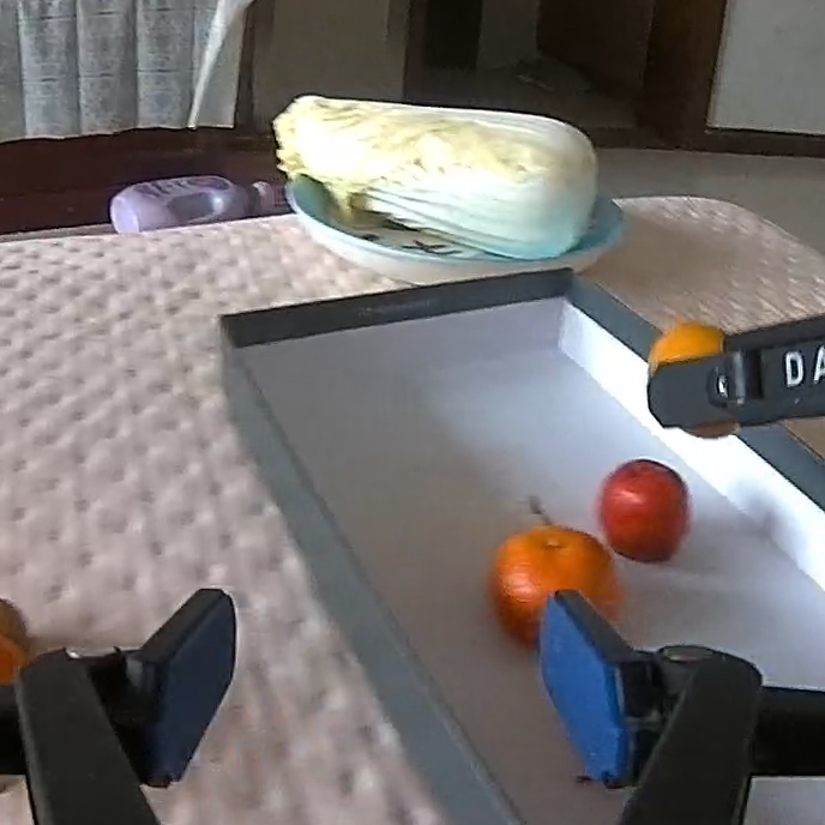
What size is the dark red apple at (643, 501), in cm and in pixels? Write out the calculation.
True size ≈ 3.4 cm
Endpoints: (643, 459), (643, 560)
Apparent size = 560 - 459 = 101 px
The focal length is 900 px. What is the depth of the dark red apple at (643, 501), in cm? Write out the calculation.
Distance from the camera = focal length * true size / apparent size = 900 * 3.4 / 101 = 30.3 cm
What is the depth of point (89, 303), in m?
0.451
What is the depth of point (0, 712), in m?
0.092
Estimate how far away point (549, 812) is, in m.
0.215
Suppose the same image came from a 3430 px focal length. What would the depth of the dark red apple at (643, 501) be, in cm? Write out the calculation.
Distance from the camera = focal length * true size / apparent size = 3430 * 3.4 / 101 = 115.5 cm
